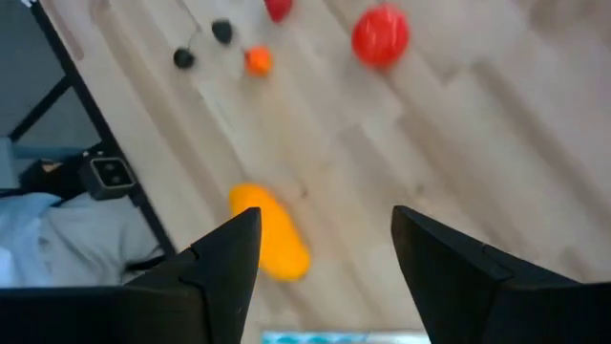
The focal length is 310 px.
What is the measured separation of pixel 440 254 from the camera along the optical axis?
77 millimetres

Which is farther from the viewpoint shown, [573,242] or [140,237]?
[140,237]

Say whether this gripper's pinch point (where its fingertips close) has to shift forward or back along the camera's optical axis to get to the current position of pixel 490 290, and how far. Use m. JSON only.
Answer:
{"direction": "back", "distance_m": 0.049}

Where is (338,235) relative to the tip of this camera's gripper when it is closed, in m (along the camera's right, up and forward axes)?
(0.026, -0.051, 0.224)

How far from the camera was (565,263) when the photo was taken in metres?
0.27

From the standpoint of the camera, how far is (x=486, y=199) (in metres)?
0.29

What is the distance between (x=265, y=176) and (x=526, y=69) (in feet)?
0.90

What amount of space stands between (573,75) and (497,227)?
5.82 inches

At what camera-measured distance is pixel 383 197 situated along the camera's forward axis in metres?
0.32

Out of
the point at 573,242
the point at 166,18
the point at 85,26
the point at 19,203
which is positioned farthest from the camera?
the point at 19,203

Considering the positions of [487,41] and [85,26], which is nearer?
[487,41]

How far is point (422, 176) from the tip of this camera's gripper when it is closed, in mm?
225

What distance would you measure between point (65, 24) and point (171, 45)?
19.0 cm

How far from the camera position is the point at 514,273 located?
0.202 feet

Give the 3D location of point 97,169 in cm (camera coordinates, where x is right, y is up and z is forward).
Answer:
(-24.0, 0.0, 36.1)

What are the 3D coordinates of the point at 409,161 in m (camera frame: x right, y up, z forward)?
(0.105, 0.009, 0.311)

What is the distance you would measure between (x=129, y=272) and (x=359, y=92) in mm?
675

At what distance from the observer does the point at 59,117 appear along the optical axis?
1.42 m

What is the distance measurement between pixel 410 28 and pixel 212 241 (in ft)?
1.00

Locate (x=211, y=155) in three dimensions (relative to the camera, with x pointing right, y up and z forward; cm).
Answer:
(-11.1, 1.8, 37.7)

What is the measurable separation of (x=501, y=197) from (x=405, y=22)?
0.18 meters

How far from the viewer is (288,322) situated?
35.2cm

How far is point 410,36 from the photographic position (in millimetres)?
307

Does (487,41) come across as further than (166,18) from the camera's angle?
No

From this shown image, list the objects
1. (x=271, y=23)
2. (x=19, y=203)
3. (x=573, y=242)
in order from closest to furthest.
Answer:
1. (x=573, y=242)
2. (x=271, y=23)
3. (x=19, y=203)

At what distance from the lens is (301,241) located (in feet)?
1.07

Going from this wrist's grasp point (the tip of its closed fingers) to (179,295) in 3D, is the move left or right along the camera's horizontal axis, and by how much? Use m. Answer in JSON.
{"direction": "left", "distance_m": 0.031}
